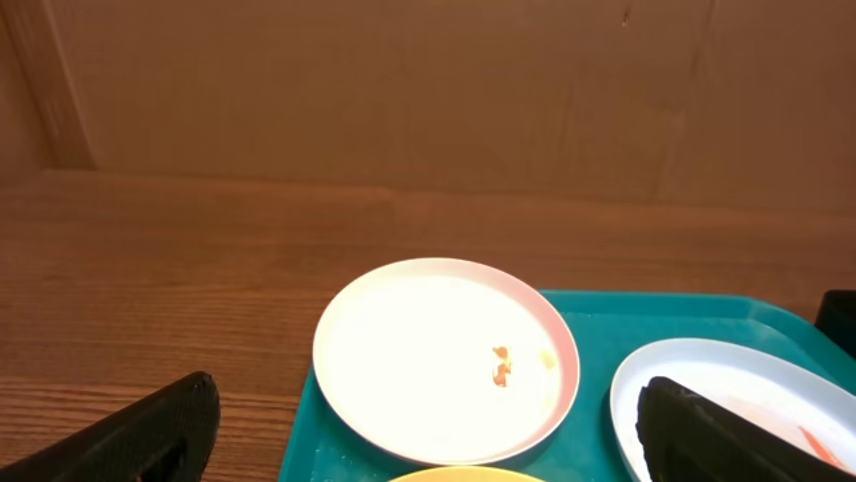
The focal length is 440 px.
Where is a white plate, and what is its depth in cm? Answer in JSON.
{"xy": [417, 322], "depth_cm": 35.2}
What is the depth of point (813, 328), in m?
0.360
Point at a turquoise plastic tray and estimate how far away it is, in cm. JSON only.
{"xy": [617, 320], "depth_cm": 38.5}
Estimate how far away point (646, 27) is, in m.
0.520
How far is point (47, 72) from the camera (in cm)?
55.5
